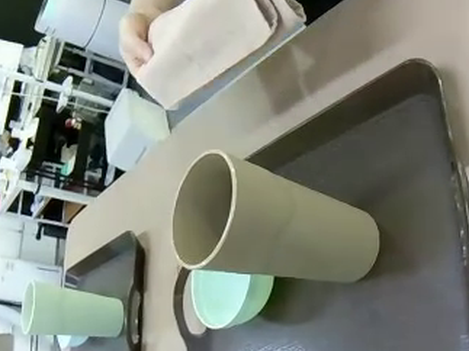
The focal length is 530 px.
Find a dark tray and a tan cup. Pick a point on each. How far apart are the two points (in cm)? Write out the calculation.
Dark tray: at (331, 350), depth ~ 46.5 cm
Tan cup: at (247, 219), depth ~ 34.1 cm
Gap across the image ~ 13.3 cm
Depth gap = 46.5 - 34.1 = 12.4 cm
Distance = sqrt(gap across the image**2 + depth gap**2) = sqrt(13.3**2 + 12.4**2) = 18.2 cm
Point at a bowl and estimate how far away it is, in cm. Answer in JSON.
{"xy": [228, 299], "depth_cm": 53.3}
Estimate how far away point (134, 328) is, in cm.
78.1
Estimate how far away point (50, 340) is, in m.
4.198
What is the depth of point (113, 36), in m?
3.061
